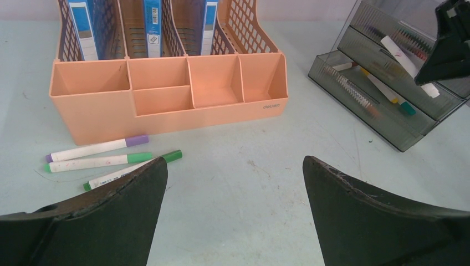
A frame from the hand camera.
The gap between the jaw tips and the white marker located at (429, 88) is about 0.370 m.
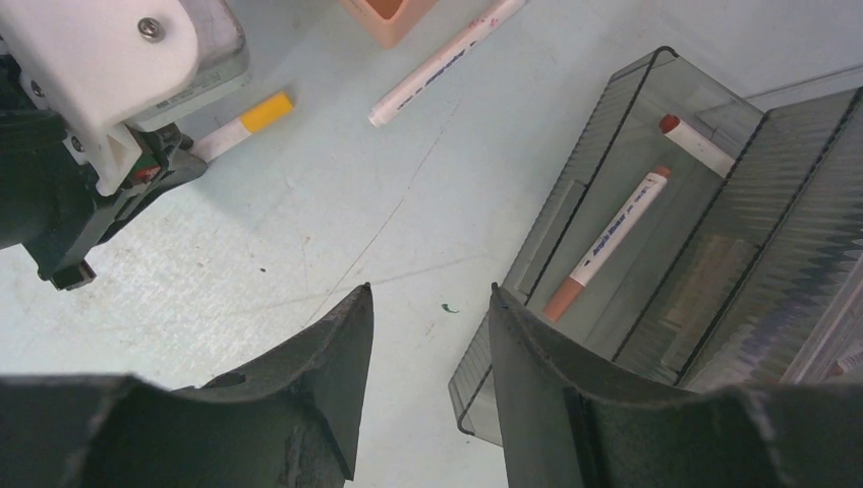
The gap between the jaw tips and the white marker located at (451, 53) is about 0.187 m.
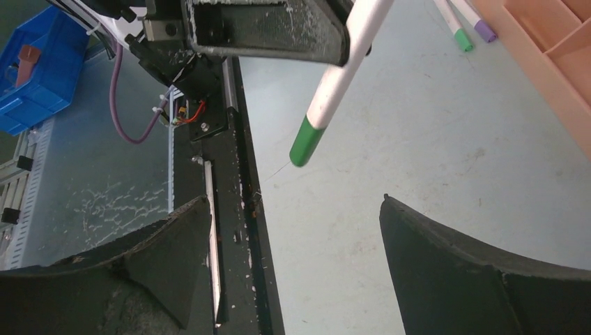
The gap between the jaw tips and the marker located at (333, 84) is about 0.059 m.
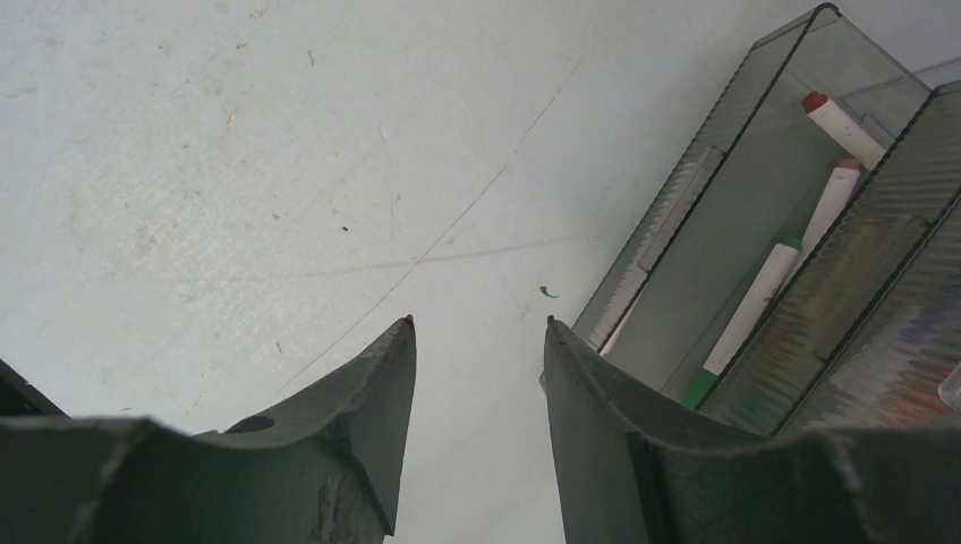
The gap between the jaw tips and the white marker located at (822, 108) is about 0.253 m.
